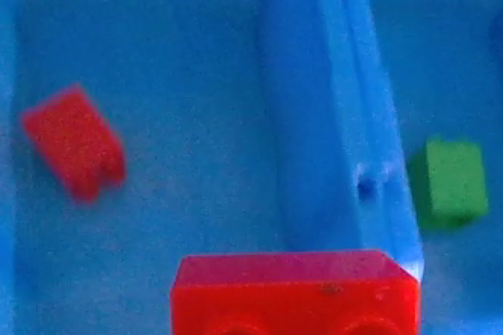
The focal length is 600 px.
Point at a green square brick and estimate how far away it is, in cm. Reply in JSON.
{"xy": [446, 172], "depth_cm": 31.0}
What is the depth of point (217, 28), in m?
0.34
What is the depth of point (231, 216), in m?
0.32
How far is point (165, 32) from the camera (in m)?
0.33
